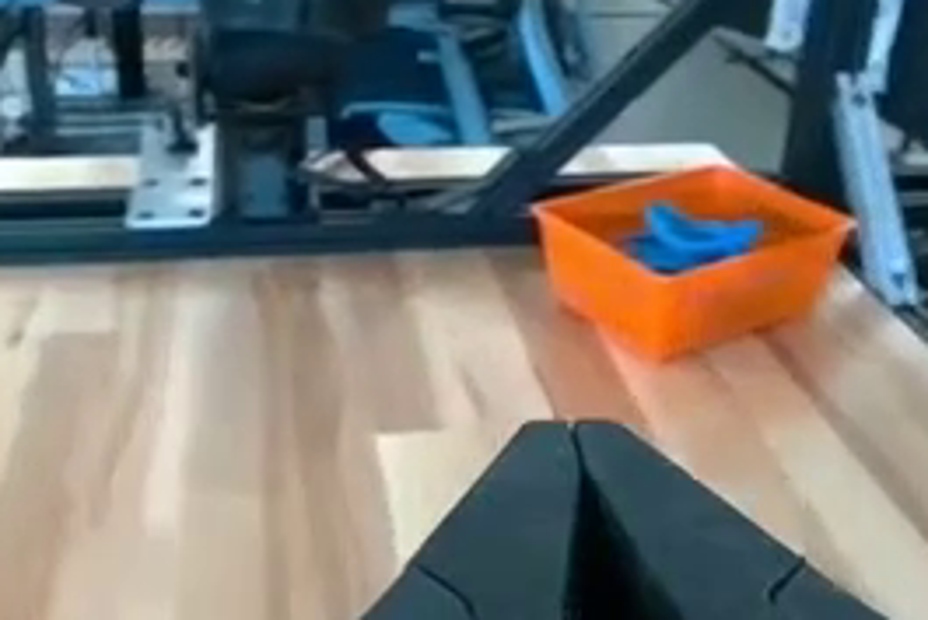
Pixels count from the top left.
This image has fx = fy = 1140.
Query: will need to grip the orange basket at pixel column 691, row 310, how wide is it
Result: 16.8 cm
